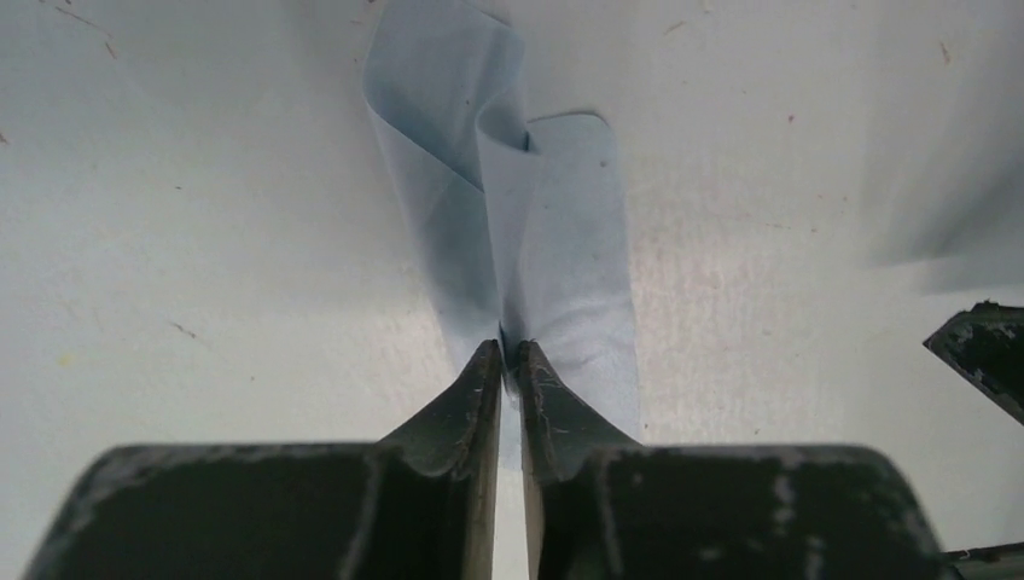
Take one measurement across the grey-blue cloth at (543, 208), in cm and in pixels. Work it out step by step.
Real size ~ 6.1 cm
Endpoints: (417, 250), (620, 183)
Apparent size = sqrt((620 - 417)**2 + (250 - 183)**2) = 214 px
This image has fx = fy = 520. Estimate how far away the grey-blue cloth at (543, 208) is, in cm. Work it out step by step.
Distance = focal length * real size / apparent size = 520 * 6.1 / 214 = 14.8 cm
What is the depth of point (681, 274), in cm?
15.9
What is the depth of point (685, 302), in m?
0.163
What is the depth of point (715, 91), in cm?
13.4
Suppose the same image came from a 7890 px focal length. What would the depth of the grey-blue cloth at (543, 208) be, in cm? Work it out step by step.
Distance = focal length * real size / apparent size = 7890 * 6.1 / 214 = 224.9 cm
